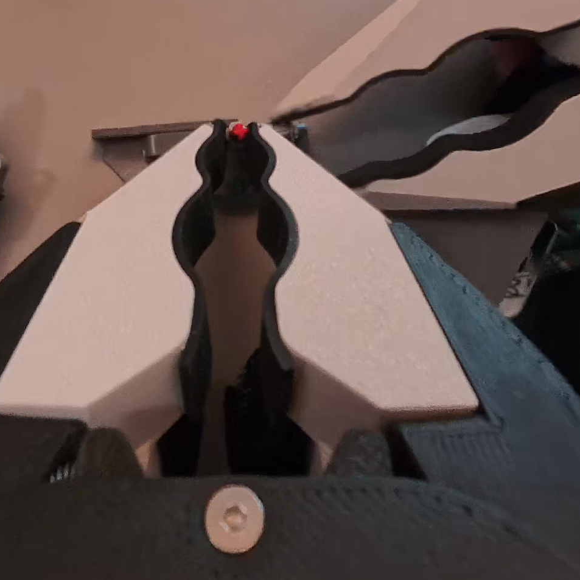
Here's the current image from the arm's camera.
Q: Find the depth of the red pin at <237, 132>. Give it in inches. Digits only.
A: 5.3
Q: Find the depth of point <473, 160>. Give it in inches. Digits only.
A: 5.7
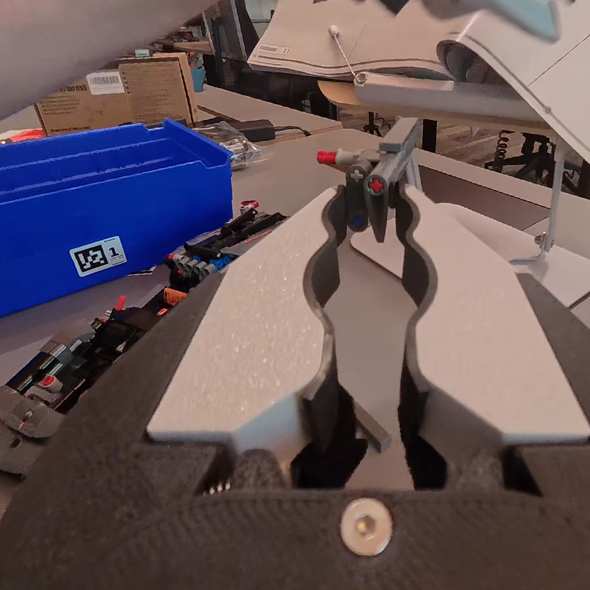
Q: Find the depth of the partly built dark lego model at <81, 355>. Give it in inches. Digits only.
A: 12.5
Q: Find the depth of the blue bin at <25, 216>. Give it in inches. Digits only.
A: 15.2
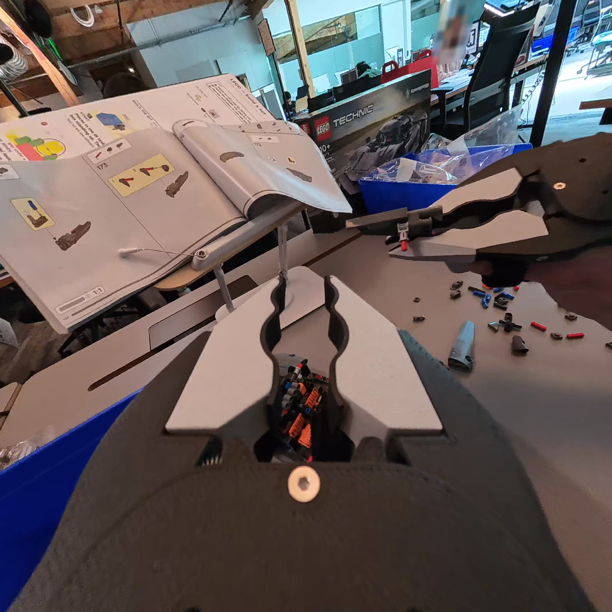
Q: Find the depth of the open instruction booklet at <132, 198>. Give it in inches. Digits only.
A: 13.2
Q: Find the depth of point <52, 518>. Give it in inches. Digits only.
A: 11.3
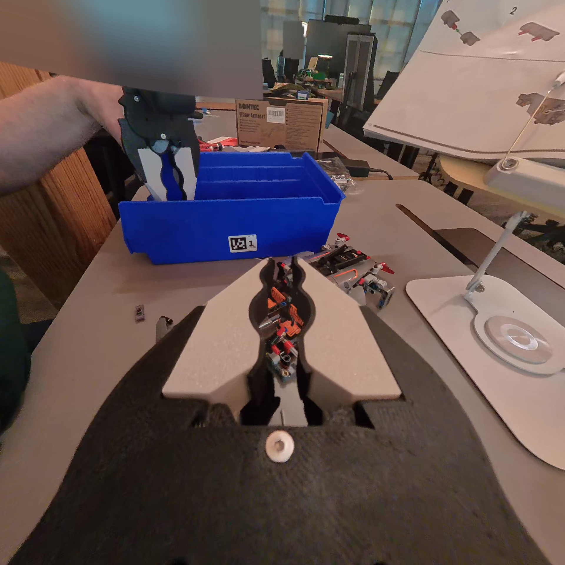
Q: Find the depth of the cardboard box at <281, 122>. Give it in inches. Digits only.
A: 30.1
Q: Find the depth of the open instruction booklet at <473, 91>. Give it in inches. Digits only.
A: 9.3
